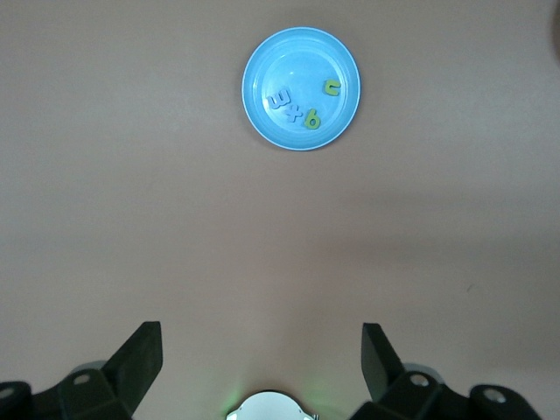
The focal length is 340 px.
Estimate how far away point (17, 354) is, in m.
0.712
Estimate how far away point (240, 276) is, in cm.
66.4
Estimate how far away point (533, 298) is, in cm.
65.6
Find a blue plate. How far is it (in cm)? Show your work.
Pixel: (262, 66)
Opposite edges: (301, 27), (301, 150)
Size in pixels = 150 - 27 = 123 px
Actual size ≈ 20.1 cm
Distance from the camera = focal length × actual size / size in pixels = 340 × 20.1 / 123 = 55.6 cm
